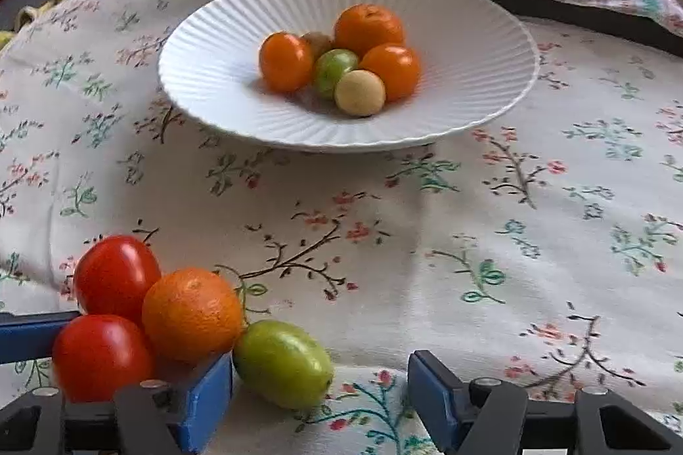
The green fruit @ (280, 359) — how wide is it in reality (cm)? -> 3.4
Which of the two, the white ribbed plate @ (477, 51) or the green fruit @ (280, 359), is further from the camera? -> white ribbed plate
